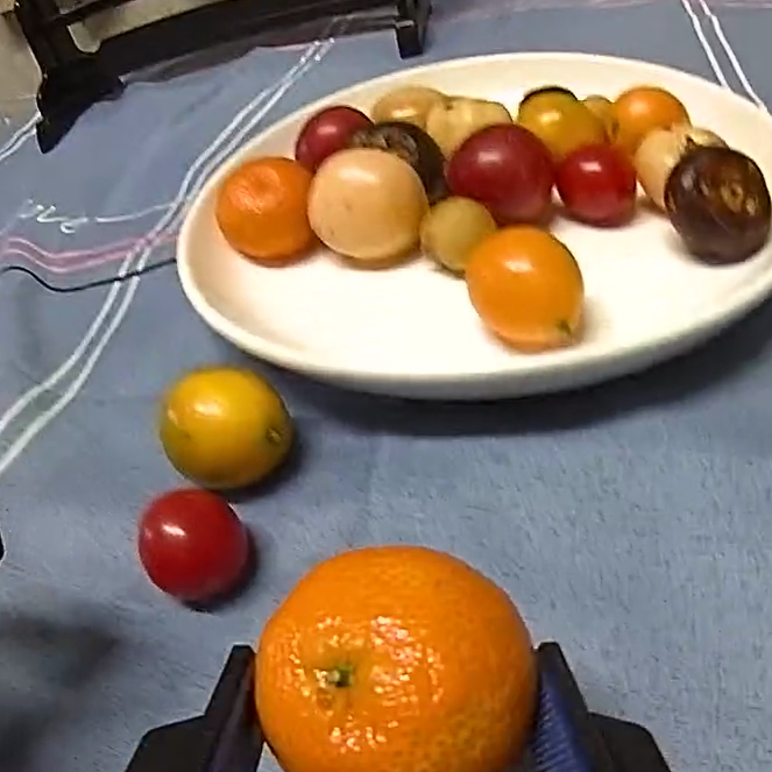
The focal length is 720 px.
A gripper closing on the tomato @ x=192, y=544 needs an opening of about 1.2in.
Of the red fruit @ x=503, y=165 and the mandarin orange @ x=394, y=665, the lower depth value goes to the mandarin orange.
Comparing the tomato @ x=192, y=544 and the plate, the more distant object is the plate.
